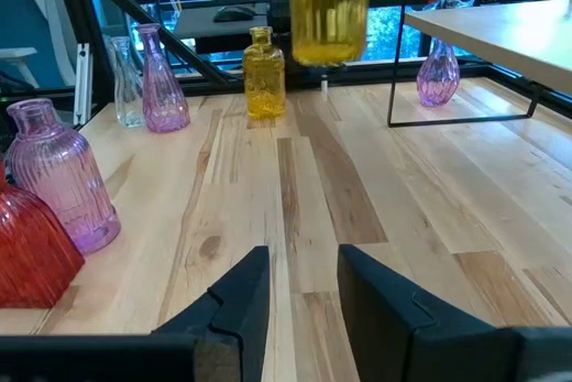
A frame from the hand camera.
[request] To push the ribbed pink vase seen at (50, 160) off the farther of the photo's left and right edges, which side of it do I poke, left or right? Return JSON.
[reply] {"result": "left"}
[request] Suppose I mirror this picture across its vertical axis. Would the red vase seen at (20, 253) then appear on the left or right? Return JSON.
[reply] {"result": "right"}
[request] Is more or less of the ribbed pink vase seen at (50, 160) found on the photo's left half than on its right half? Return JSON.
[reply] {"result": "more"}
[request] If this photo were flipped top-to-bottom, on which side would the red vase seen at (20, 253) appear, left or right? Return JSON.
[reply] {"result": "left"}
